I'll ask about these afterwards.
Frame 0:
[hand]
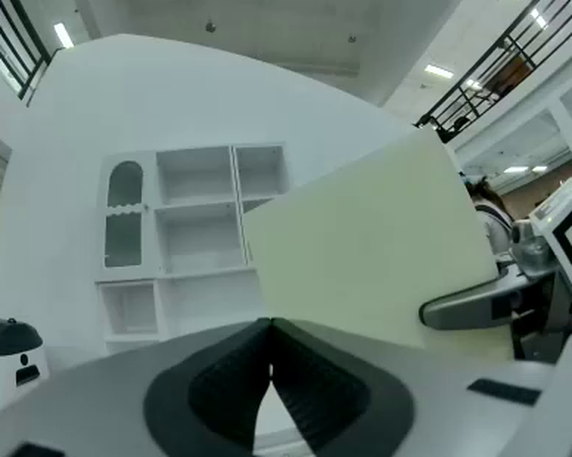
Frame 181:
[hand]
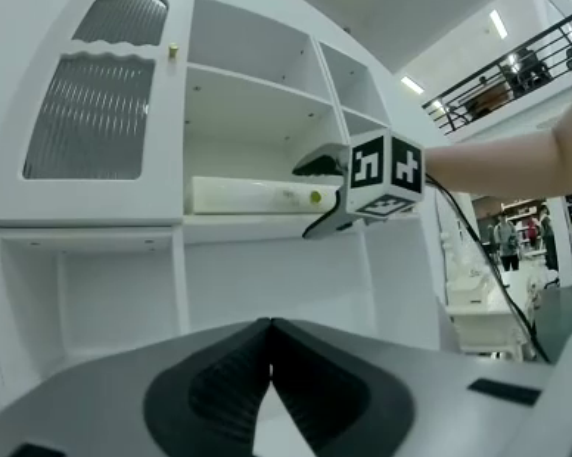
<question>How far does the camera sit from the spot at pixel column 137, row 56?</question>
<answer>28 cm</answer>
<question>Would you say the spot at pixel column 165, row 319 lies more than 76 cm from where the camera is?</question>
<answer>no</answer>
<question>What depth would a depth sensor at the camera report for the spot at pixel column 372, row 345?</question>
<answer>8 cm</answer>
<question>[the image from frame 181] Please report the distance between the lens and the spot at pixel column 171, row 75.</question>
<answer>31 cm</answer>
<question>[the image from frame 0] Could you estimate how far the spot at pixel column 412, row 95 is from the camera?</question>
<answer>521 cm</answer>
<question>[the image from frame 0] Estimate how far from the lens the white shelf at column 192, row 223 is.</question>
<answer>115 cm</answer>
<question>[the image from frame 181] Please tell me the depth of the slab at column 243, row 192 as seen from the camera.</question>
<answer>35 cm</answer>
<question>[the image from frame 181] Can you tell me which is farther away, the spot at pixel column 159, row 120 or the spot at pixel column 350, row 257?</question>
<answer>the spot at pixel column 350, row 257</answer>
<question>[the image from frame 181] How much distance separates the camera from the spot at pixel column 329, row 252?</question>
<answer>76 cm</answer>
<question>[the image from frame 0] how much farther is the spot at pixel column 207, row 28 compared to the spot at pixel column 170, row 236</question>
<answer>198 cm</answer>
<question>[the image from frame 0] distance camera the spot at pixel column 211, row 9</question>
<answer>275 cm</answer>
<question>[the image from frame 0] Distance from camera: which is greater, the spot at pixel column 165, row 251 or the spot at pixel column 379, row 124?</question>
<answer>the spot at pixel column 379, row 124</answer>
